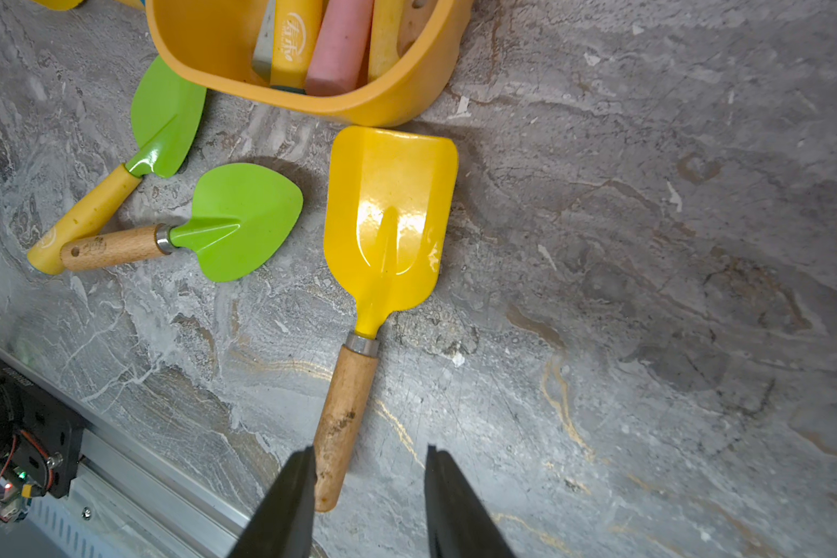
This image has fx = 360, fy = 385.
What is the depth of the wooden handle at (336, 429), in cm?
18.9
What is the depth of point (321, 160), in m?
0.225
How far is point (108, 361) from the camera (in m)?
0.302
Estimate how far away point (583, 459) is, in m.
0.171
